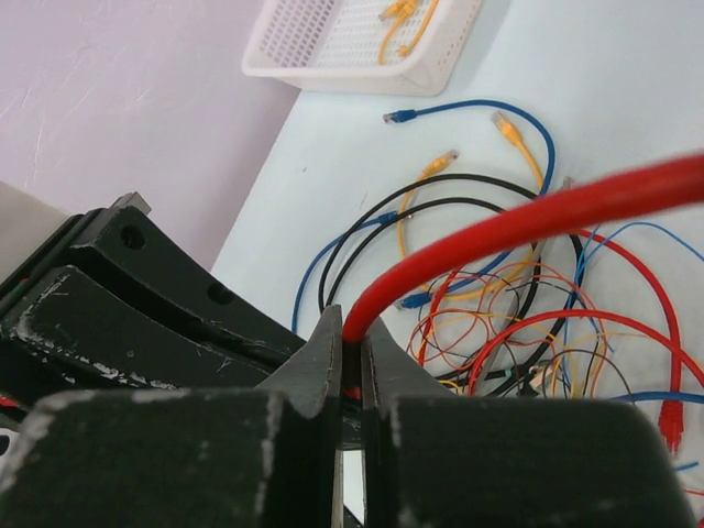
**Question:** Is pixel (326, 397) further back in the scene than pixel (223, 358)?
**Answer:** nope

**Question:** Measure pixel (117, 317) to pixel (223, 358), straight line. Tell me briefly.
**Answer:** Estimated: 0.033 m.

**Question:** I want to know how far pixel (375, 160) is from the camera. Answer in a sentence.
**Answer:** It's roughly 0.572 m from the lens.

